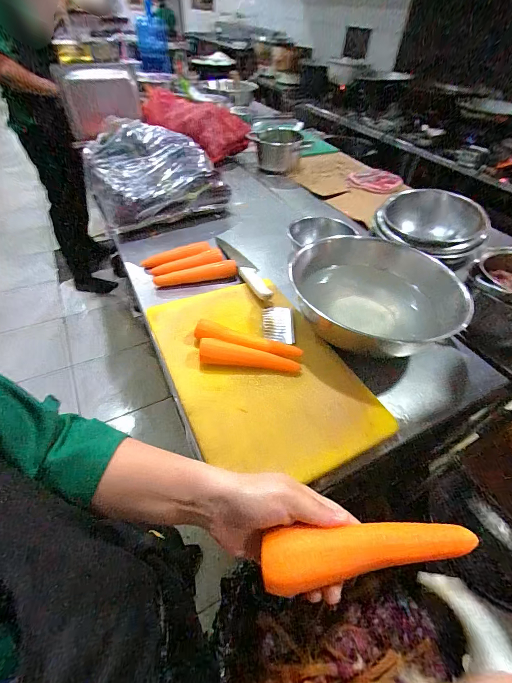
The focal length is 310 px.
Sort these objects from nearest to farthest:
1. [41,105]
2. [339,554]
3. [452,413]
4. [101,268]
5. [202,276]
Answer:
1. [339,554]
2. [452,413]
3. [202,276]
4. [41,105]
5. [101,268]

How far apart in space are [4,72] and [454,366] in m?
2.207

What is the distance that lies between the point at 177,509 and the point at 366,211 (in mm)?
1353

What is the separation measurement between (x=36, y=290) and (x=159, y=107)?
1.500 m

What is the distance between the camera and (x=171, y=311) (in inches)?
26.09

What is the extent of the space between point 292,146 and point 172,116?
569 mm

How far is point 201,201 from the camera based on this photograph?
38.08 inches

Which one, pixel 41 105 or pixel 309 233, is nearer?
pixel 309 233

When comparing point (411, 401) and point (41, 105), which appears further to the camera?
point (41, 105)

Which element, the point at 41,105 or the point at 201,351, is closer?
the point at 201,351

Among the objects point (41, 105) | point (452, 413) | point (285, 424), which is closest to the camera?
point (285, 424)

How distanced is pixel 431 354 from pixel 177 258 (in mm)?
636

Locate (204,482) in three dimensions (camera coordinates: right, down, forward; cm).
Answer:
(-4.5, 12.3, 27.0)

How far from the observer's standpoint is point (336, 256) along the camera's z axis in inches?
28.48

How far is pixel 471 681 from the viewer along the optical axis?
0.541 ft

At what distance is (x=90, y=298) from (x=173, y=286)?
5.023ft

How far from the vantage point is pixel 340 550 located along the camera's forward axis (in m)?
0.241

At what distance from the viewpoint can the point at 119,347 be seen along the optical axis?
180.8cm

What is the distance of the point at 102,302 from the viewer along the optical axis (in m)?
1.945

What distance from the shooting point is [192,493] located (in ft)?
0.886

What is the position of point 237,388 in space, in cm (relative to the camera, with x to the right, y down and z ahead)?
(-3.2, 8.2, 53.8)

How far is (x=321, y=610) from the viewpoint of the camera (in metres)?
0.608

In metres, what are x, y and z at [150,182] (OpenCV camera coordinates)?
(-0.309, -0.468, 0.907)
